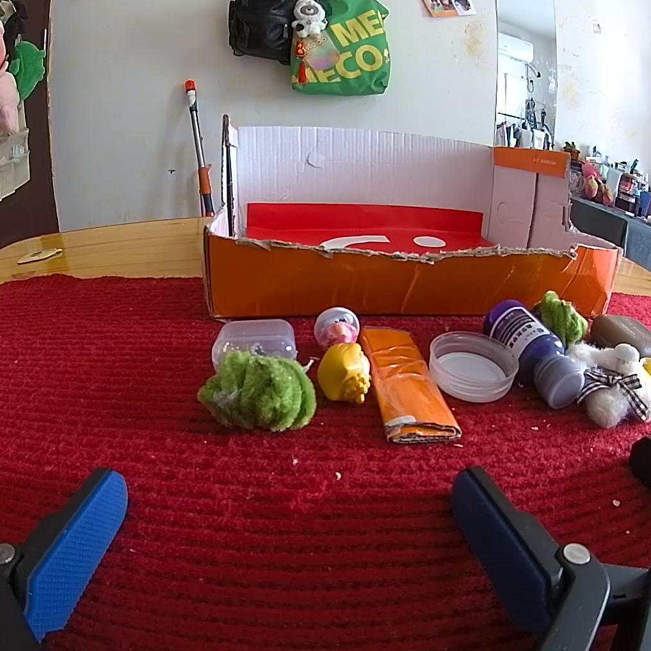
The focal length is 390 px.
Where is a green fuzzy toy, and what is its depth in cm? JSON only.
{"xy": [257, 392], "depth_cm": 12.4}
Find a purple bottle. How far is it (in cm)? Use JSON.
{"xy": [531, 350], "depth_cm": 14.7}
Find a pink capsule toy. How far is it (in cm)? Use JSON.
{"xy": [337, 328], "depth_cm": 16.6}
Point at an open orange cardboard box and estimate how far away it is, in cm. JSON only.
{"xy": [409, 289], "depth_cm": 19.7}
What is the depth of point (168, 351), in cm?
17.9
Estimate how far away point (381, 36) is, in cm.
53.0
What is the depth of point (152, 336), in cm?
19.1
